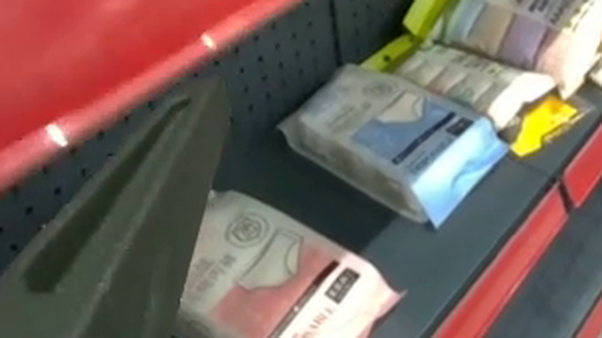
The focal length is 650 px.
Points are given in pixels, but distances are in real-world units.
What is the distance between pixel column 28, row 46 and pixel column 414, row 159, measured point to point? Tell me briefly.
0.476 metres or so.

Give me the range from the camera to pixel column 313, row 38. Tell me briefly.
The depth is 0.753 metres.

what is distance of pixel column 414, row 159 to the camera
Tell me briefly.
It's roughly 0.604 metres from the lens.

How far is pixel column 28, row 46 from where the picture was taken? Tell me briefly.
Around 0.158 metres.

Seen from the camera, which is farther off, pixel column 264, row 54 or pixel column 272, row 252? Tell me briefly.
Pixel column 264, row 54 is further away.

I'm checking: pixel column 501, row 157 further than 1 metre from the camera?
Nope

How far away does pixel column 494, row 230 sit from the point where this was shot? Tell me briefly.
I'd say 0.593 metres.

